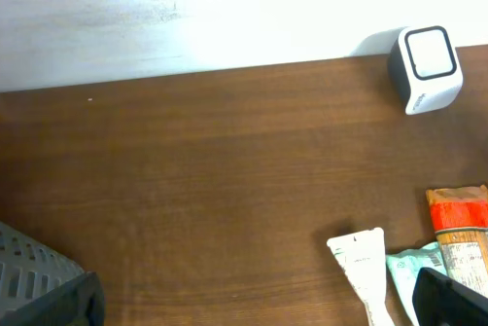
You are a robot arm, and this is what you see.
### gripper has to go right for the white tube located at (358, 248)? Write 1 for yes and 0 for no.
1

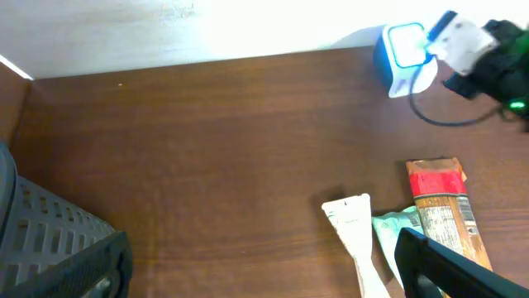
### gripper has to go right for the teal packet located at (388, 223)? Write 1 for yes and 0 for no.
1

